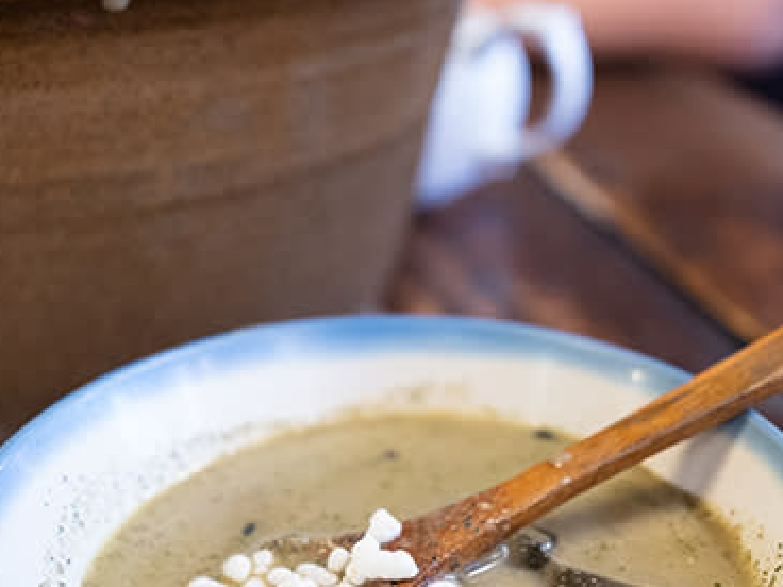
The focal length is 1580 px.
The image puts the white ceramic cup at a depth of 0.428 m.
In this image, the depth of pixel [113, 551] is roughly 0.256 m.
Measured in 3D, the distance from the white ceramic cup @ [501, 96] to the wooden spoon @ [626, 445] is 0.199 m.
